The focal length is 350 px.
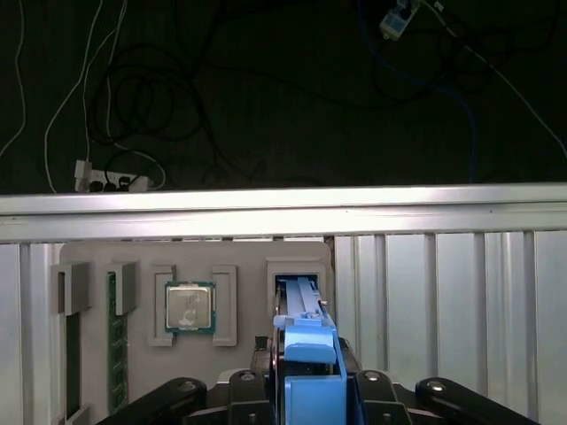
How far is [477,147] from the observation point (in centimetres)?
113.2

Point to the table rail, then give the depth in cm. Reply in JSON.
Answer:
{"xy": [283, 213], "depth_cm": 28.0}

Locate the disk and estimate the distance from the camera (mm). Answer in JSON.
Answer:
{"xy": [306, 340], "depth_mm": 132}

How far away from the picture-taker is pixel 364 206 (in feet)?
0.925

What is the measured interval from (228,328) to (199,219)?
0.285 ft

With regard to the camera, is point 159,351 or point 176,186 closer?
point 159,351

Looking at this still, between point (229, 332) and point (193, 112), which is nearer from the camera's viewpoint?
point (229, 332)

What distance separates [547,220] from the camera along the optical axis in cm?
28.2

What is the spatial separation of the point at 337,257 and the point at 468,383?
14.8 centimetres

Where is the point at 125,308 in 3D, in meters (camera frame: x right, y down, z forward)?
(-0.115, 0.066, 0.253)

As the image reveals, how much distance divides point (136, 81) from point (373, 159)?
2.646 ft

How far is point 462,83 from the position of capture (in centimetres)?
113.2

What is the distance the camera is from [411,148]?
1.129 m

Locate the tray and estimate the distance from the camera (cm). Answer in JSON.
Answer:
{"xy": [249, 266], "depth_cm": 27.1}

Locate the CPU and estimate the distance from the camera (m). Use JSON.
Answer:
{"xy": [188, 306], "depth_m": 0.259}

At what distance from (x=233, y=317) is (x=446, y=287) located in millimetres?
171

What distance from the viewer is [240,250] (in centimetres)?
27.2

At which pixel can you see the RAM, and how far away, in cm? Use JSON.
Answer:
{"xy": [112, 336], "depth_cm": 25.2}

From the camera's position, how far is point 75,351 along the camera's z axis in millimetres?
265

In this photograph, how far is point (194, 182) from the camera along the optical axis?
3.672 ft

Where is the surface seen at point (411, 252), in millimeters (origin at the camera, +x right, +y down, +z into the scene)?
(103, 29, 281)
